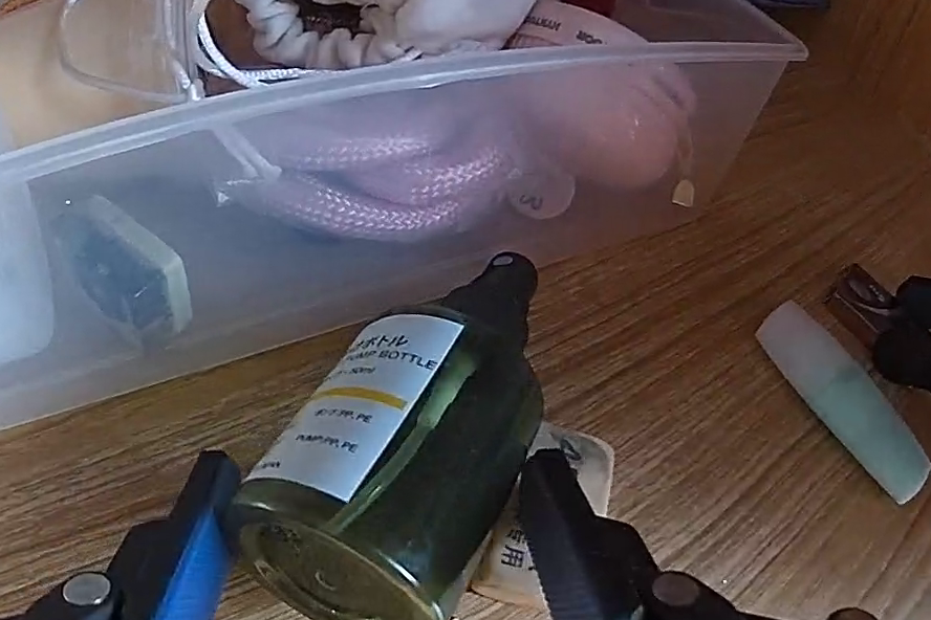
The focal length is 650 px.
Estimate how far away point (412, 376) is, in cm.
10.6
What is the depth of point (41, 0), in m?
0.149
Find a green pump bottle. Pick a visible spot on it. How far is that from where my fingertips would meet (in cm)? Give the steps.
Where the fingertips would meet: pixel (384, 474), depth ≈ 13.1 cm
Green pump bottle: pixel (369, 506), depth ≈ 9.0 cm
Forward = object depth - fingertip depth = 9.0 - 13.1 = -4.1 cm
Right of the fingertips ≈ -0.2 cm
Down from the fingertips ≈ -0.6 cm
Total distance = sqrt(forward^2 + right^2 + down^2) = sqrt((-4.1)^2 + (-0.2)^2 + (-0.6)^2) = 4.1 cm
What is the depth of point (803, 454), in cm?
15.2
